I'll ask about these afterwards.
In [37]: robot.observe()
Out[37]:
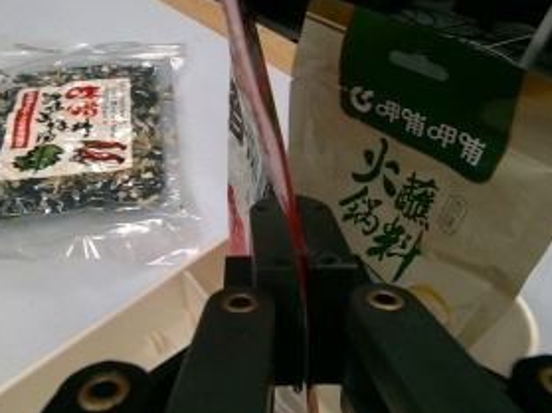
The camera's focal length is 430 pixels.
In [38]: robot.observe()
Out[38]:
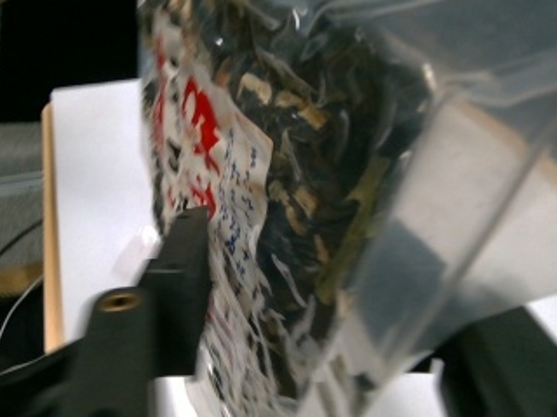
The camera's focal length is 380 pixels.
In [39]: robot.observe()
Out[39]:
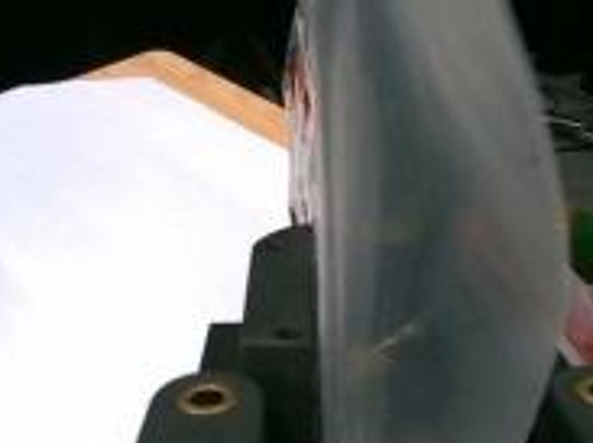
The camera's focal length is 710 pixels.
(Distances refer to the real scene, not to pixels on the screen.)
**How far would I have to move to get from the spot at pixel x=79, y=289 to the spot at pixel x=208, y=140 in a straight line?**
8.2 inches

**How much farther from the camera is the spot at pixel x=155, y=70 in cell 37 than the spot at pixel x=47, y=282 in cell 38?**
4.7 inches

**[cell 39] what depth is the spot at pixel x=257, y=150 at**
24.8 inches

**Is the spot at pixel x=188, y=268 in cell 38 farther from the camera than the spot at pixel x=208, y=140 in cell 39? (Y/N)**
N

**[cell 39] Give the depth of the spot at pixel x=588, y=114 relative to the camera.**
81.1 inches

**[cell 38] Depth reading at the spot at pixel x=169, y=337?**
2.6 inches

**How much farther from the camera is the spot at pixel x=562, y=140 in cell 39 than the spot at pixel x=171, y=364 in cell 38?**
74.2 inches

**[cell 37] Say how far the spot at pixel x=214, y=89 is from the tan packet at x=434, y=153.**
11.1 inches

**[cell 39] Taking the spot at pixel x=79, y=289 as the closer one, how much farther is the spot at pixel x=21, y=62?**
34.5 inches

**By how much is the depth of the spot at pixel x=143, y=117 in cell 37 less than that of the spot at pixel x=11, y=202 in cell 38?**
30.9 inches

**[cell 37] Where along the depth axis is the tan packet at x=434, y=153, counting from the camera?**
6.7 inches

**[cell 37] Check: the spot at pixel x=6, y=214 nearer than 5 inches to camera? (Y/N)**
N

